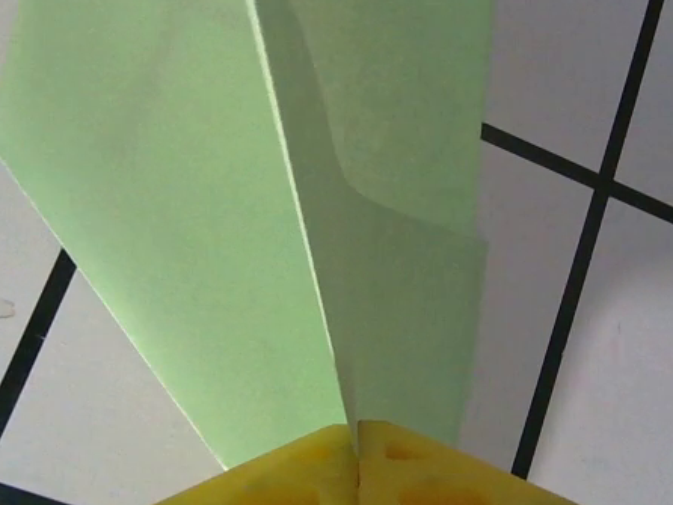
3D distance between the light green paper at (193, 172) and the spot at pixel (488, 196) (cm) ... 6.2
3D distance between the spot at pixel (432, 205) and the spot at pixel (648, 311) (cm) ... 5.6
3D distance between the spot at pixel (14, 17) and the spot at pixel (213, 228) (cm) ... 5.7
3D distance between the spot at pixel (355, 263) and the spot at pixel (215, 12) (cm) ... 5.9
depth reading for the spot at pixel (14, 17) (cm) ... 11.5
